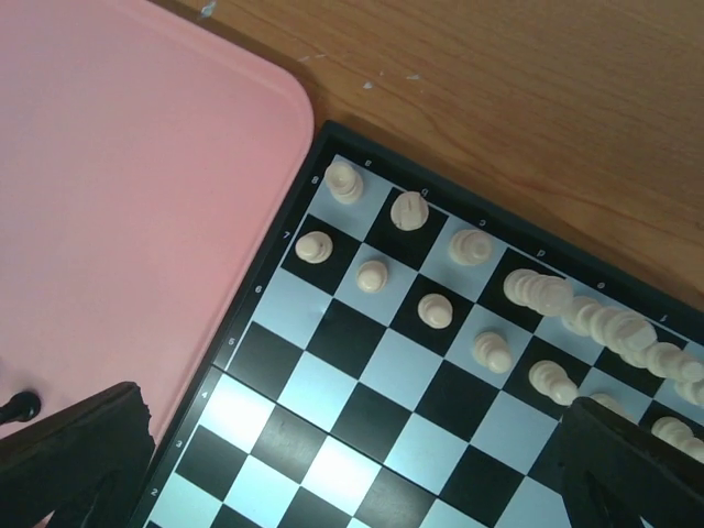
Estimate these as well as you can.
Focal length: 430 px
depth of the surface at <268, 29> Somewhere near 23.5 cm.
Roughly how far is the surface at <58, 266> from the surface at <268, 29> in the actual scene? roughly 18.3 cm
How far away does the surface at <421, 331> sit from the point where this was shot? That's 21.5 cm.
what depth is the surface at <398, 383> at Approximately 21.7 cm.
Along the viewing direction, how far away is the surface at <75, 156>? Looks like 24.8 cm.
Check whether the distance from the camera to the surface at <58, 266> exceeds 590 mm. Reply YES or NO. NO
